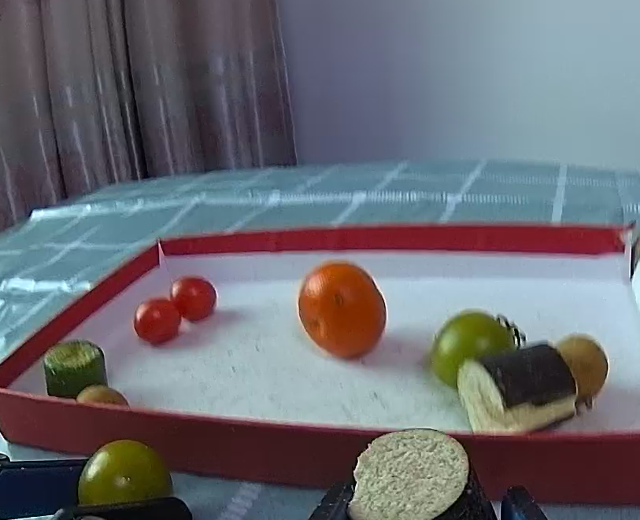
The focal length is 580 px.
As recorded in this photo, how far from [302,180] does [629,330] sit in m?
0.45

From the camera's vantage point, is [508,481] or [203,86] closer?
[508,481]

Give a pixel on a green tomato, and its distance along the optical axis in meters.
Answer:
(123,473), 0.178 meters

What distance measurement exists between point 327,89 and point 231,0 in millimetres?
326

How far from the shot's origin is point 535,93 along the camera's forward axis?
1.08m

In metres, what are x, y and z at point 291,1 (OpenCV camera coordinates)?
(-0.090, -0.637, 1.354)

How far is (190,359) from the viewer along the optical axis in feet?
0.99

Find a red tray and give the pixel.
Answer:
(347, 452)

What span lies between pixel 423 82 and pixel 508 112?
0.655 ft

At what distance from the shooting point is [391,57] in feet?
4.11

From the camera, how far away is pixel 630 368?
0.23 meters

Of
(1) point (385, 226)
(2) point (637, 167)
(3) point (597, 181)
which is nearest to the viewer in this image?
(1) point (385, 226)

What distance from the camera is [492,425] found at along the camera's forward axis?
19.8 centimetres

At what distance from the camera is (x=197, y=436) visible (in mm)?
200

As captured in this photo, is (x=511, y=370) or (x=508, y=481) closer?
(x=508, y=481)

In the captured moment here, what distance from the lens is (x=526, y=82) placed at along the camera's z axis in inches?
42.72

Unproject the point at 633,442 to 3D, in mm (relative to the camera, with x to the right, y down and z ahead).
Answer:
(93, 53, 151)

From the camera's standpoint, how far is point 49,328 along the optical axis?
30.3 cm

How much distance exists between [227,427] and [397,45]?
118.0 centimetres
